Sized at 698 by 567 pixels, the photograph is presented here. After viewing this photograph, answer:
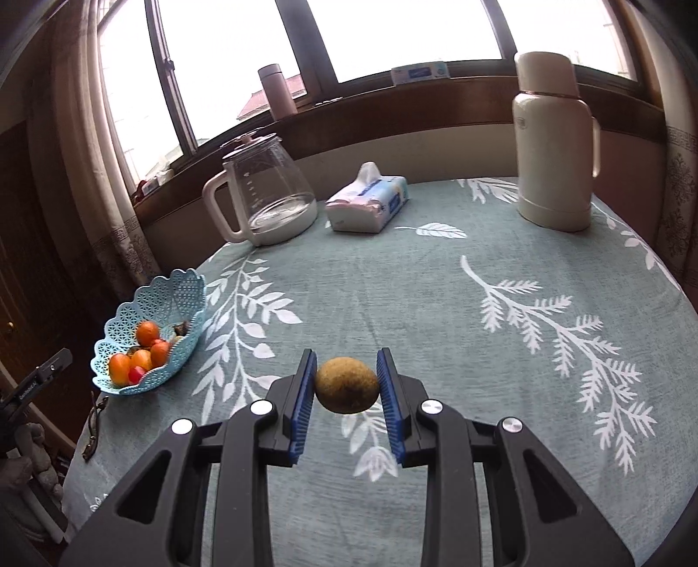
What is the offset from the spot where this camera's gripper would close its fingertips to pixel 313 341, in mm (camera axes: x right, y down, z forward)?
(-33, 15, 126)

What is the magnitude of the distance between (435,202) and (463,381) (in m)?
0.33

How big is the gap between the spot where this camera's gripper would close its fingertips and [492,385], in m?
0.11

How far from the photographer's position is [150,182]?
2.465 ft

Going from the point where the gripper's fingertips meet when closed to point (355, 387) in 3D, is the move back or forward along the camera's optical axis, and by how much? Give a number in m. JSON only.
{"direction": "back", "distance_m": 0.027}

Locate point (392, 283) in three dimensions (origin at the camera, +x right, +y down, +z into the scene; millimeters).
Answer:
(49, -5, 287)

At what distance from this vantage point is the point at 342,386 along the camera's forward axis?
10.2 centimetres

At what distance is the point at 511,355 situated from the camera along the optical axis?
0.573ft

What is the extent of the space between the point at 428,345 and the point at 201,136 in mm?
1020

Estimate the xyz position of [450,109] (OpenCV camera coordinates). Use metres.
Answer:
(0.227, -0.390, 0.460)

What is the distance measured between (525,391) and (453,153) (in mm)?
538

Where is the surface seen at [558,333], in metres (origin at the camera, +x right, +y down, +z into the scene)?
(0.177, 0.038, 0.171)

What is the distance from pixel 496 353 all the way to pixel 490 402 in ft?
0.14

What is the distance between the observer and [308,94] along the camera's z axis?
62.3cm

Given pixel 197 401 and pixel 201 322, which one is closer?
pixel 197 401

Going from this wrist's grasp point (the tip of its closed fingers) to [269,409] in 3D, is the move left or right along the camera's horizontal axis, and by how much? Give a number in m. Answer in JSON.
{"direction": "left", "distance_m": 0.026}

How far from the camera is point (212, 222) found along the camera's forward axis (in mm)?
788

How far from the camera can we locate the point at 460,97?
43.5 centimetres

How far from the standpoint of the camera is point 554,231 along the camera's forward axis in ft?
0.89

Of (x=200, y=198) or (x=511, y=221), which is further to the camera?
(x=200, y=198)

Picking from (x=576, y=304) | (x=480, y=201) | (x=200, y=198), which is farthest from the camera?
(x=200, y=198)

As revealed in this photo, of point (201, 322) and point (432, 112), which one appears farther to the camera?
point (432, 112)

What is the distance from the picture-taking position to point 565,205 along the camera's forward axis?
255 millimetres

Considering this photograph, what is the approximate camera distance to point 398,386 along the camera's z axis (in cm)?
9.1

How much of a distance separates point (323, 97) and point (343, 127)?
19.1cm

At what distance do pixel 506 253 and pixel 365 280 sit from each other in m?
0.17

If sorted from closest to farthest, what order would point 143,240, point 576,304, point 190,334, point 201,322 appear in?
point 576,304
point 190,334
point 201,322
point 143,240
